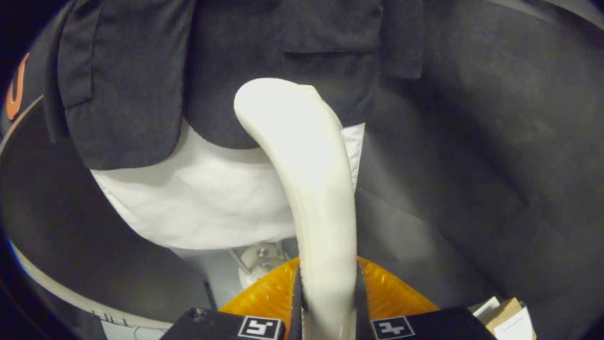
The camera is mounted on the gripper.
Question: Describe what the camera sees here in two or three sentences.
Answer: A gripper with orange fingers is at the bottom of the view, with a long, curved, smooth white object rising from between them. Behind it is dark fabric with white cloth showing below its edge. Dark surfaces fill much of the rest of the view.

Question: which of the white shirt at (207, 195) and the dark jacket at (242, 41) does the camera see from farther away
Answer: The white shirt, I'd say.

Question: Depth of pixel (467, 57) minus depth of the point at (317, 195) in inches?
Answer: About 5.5 in further away.

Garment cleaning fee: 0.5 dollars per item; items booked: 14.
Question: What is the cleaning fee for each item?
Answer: 0.5 dollars per item

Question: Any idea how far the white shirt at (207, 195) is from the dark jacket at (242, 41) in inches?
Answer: About 6.7 in.

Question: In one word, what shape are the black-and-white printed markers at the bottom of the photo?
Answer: Square

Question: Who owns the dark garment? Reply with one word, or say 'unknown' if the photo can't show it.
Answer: Unknown

